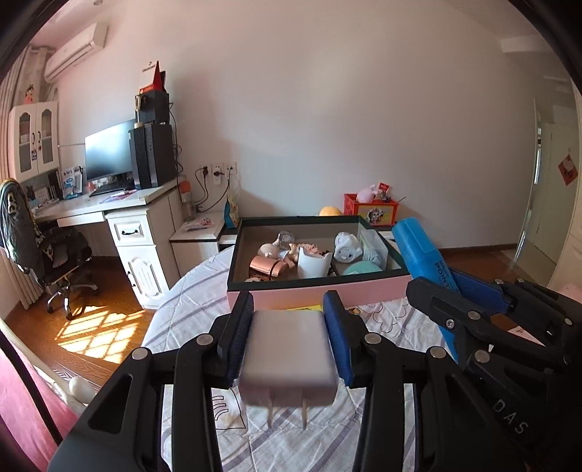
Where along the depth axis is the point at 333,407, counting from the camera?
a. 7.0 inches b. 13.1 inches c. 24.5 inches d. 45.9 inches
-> a
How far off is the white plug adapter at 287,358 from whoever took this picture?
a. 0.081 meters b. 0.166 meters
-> a
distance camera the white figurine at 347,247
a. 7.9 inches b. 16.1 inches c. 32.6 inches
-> b
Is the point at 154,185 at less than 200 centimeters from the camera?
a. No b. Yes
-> b
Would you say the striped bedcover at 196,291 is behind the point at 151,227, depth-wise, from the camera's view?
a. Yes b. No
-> b
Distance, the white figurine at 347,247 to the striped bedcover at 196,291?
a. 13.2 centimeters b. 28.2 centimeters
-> b
